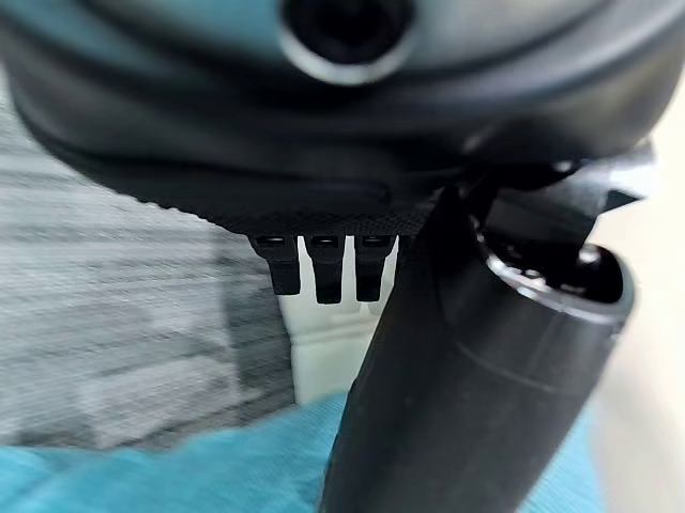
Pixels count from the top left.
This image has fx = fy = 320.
Q1. Is the spot at <493, 152> at less than 70 millimeters from the camera?
A1. Yep

Q2. When you look at this photo, can you tell me which of the two, the spot at <271, 216> or the spot at <549, 60>, is positioned farther away from the camera that took it?
A2. The spot at <271, 216>

Q3. From the viewpoint of this shot, is the spot at <244, 220> under 50 millimeters away?
A3. Nope

Q4. Is the spot at <431, 485> or the spot at <572, 105> the nearer one?
A4. The spot at <572, 105>

